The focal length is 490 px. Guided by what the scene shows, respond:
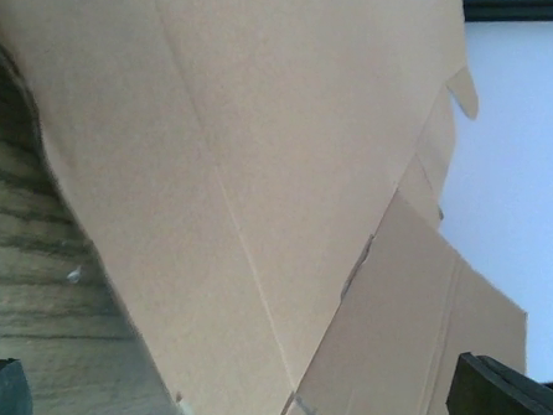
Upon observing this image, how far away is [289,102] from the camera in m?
0.222

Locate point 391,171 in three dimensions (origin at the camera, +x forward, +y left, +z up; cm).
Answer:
(33.2, -7.6, 2.4)

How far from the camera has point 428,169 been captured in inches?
15.95

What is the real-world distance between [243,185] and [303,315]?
0.232ft

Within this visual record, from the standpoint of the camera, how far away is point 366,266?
27.7 cm

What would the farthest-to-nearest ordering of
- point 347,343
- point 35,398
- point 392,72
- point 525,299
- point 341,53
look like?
1. point 525,299
2. point 392,72
3. point 341,53
4. point 347,343
5. point 35,398

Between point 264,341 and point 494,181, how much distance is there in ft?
2.257

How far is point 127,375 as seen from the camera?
0.656ft

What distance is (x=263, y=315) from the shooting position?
0.192m

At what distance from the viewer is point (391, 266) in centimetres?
28.5

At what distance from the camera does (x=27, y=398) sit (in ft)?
0.292

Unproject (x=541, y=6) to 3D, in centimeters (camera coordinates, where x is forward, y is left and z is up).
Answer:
(79.1, -41.3, 31.5)

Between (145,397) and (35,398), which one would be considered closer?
(35,398)

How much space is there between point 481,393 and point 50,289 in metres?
0.131

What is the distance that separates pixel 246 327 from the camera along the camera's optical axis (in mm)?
181

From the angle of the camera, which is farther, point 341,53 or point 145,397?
point 341,53

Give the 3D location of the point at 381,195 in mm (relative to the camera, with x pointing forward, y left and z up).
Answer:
(312, -65, 8)

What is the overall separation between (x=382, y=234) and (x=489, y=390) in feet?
0.727

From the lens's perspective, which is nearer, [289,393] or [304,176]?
[289,393]

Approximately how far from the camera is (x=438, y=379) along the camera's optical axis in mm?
239

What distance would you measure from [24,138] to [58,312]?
0.061 m

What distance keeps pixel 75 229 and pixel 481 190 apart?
0.736m

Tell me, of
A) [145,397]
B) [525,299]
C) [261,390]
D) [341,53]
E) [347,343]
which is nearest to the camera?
[261,390]
